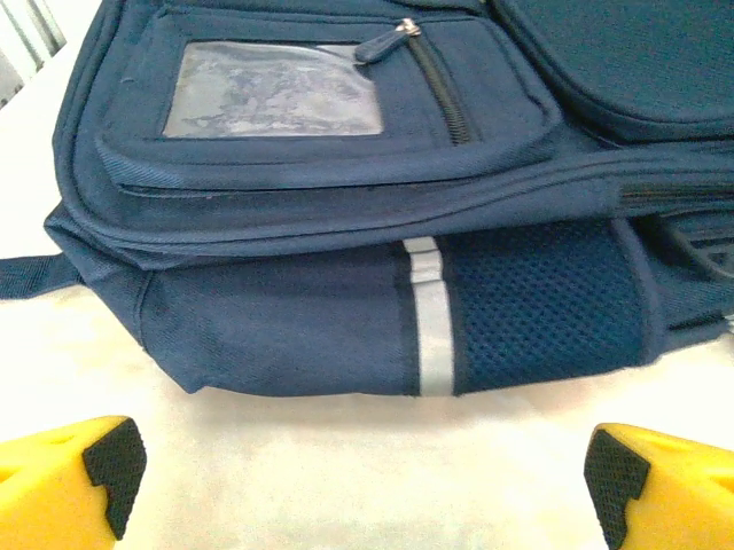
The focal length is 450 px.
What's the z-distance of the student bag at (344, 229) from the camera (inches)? 5.4 inches
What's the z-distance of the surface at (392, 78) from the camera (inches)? 7.1 inches
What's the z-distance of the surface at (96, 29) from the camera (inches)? 8.2 inches
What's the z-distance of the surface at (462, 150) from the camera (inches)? 5.8 inches
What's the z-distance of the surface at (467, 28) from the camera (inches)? 8.3 inches
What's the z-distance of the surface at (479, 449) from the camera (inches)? 6.0 inches
